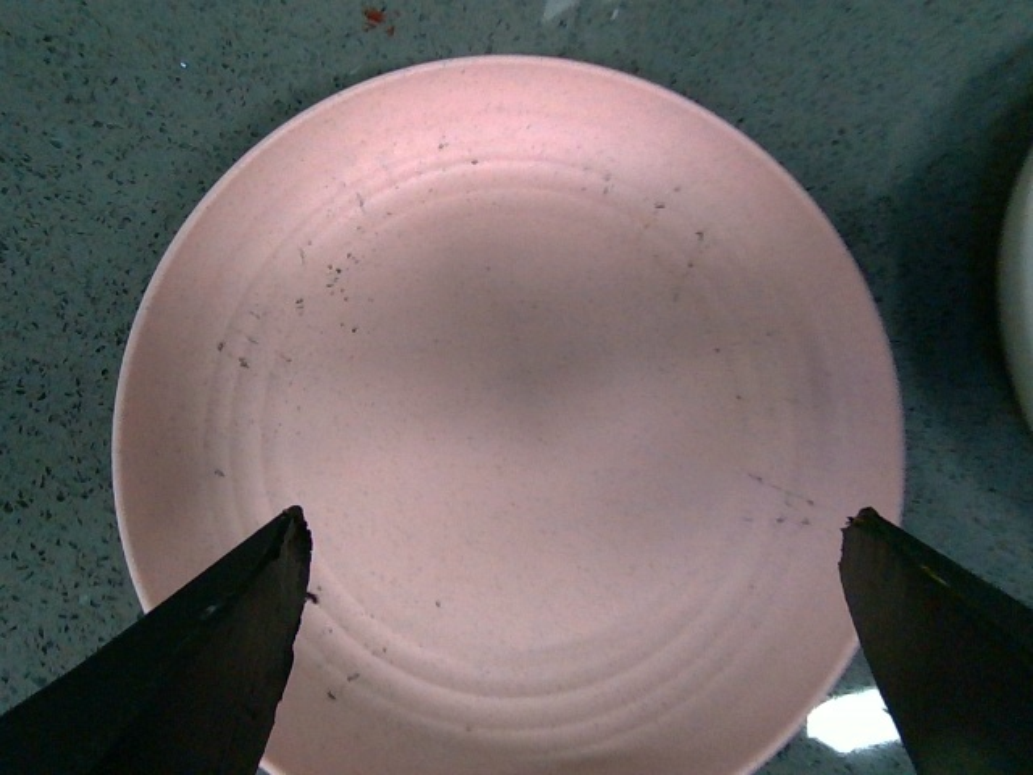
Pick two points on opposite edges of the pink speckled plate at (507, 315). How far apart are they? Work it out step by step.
Actual size ~ 22.7 cm
Edges: (117, 415), (899, 415)
Apparent size = 899 - 117 = 782 px
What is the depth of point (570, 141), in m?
0.214
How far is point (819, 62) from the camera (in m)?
0.243
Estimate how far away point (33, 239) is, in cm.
20.0
